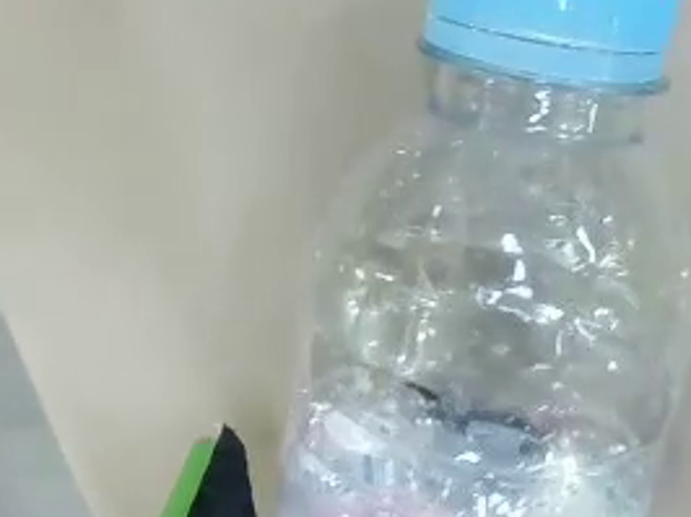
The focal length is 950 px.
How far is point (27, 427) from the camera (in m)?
1.225
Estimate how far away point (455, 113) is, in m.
0.112
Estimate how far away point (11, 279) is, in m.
0.161
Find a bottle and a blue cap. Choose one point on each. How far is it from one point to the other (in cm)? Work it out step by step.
Bottle: at (500, 297), depth ~ 11.4 cm
Blue cap: at (552, 6), depth ~ 10.4 cm
Difference in the image plane ~ 3.4 cm
Depth difference = 11.4 - 10.4 = 1.0 cm
Total distance = sqrt(difference in the image plane**2 + depth difference**2) = sqrt(3.4**2 + 1.0**2) = 3.5 cm
